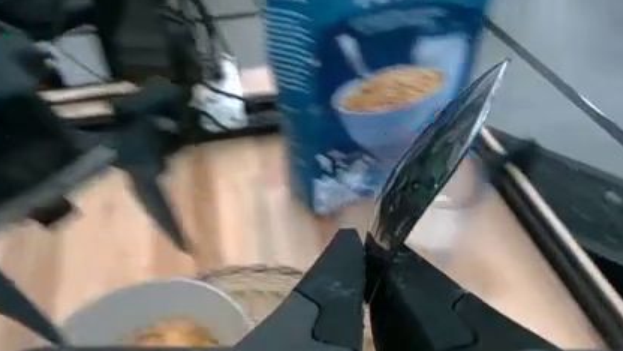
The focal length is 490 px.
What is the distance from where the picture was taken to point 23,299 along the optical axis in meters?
0.251

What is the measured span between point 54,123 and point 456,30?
39.1 centimetres

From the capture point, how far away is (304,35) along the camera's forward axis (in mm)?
429

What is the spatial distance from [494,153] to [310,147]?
0.256m

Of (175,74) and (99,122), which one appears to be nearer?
(175,74)

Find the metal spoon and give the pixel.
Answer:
[435,165]

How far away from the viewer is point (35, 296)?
48.8 centimetres

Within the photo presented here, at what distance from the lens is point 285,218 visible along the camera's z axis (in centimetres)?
56.2

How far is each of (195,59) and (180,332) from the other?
0.318m

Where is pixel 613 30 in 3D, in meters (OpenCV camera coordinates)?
(1.887, -0.904, 2.963)

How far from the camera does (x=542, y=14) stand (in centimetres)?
317.7

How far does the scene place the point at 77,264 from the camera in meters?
0.518

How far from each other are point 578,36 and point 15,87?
10.919 feet

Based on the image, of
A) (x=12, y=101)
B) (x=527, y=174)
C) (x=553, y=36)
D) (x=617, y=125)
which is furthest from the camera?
(x=553, y=36)

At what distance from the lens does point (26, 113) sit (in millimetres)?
248

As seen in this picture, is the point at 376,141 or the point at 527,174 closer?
the point at 376,141

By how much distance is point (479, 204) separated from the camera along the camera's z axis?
57.9 cm

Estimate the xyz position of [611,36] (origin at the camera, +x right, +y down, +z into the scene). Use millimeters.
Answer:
(1844, -851, 2911)
